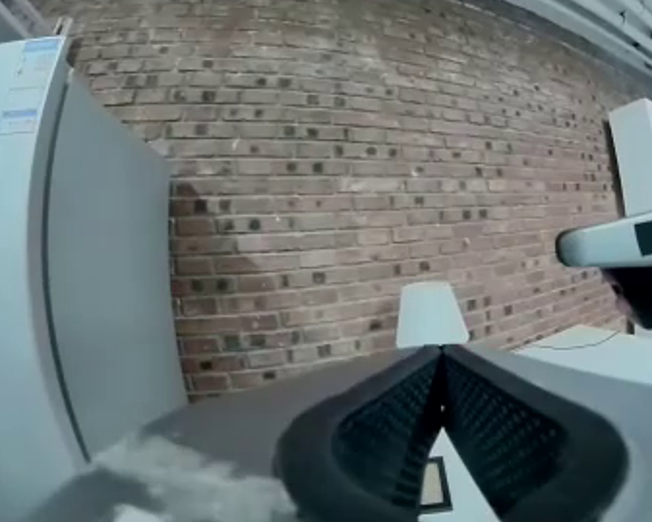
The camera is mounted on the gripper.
> depth of pixel <424, 194>
974 mm
> depth of pixel <560, 78>
994 mm
> depth of pixel <219, 26>
871 mm
> depth of pixel <581, 41>
1000 mm
